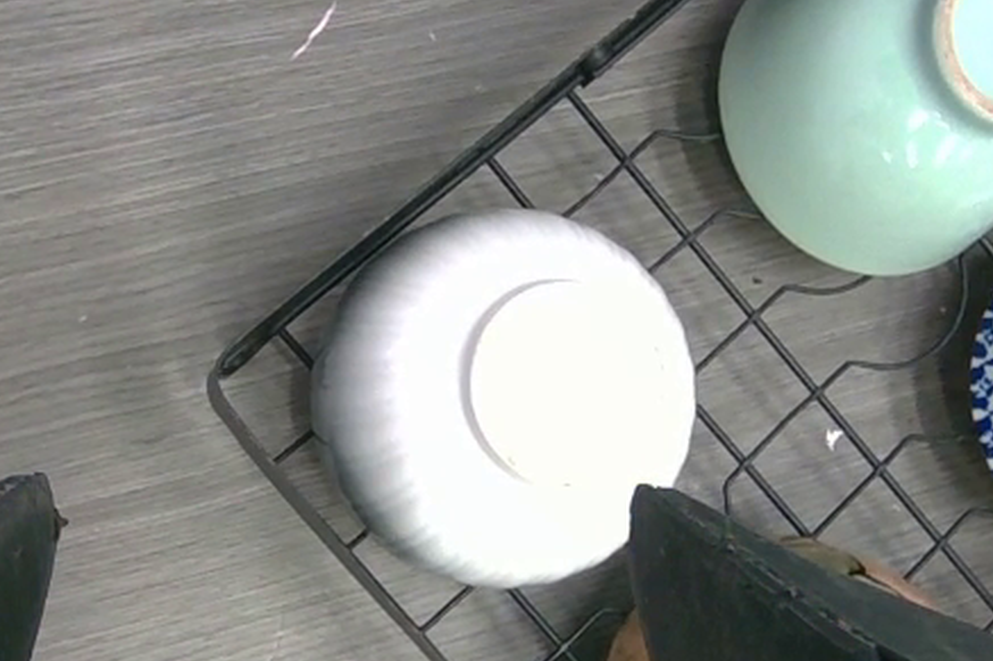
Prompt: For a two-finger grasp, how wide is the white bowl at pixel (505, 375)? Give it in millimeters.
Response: My estimate is 103 millimeters.

